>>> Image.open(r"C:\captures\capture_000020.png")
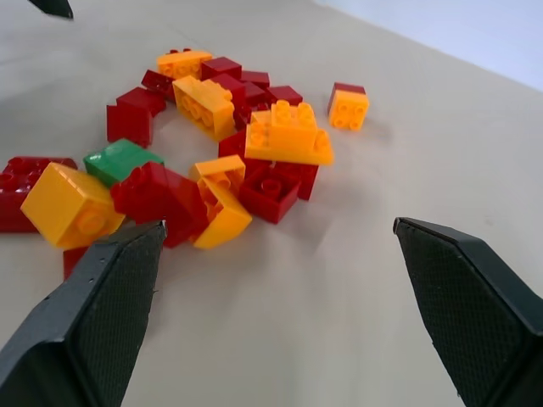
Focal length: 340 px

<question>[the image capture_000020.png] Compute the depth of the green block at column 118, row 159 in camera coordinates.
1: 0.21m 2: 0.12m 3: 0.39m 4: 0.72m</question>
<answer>1</answer>
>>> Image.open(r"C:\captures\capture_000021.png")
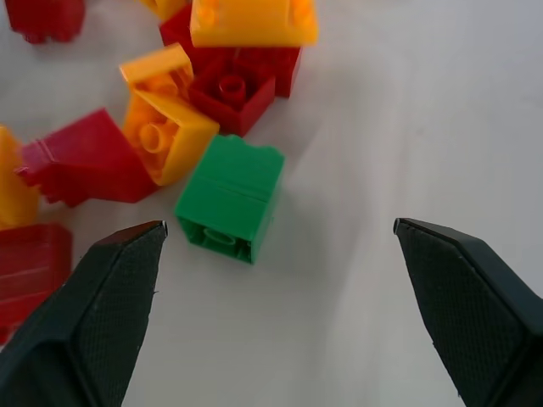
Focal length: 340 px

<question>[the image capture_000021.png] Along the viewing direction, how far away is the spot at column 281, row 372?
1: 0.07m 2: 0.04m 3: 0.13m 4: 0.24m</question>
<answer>3</answer>
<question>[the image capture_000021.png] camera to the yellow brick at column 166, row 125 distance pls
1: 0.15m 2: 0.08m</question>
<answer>1</answer>
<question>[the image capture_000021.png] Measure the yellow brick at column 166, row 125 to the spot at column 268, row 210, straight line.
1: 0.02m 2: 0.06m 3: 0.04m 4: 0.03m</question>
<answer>2</answer>
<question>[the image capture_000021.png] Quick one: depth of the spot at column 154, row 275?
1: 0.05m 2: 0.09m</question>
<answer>2</answer>
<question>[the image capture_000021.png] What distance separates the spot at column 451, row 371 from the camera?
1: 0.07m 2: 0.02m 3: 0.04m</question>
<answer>1</answer>
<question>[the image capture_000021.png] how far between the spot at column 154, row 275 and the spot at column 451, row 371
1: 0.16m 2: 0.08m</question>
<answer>2</answer>
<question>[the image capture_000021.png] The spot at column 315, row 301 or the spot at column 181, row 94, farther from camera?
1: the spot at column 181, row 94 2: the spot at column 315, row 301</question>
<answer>1</answer>
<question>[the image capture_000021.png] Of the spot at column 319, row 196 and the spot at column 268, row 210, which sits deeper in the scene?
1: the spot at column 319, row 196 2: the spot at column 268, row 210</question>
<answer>1</answer>
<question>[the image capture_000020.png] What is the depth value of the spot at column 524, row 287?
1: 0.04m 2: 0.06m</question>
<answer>2</answer>
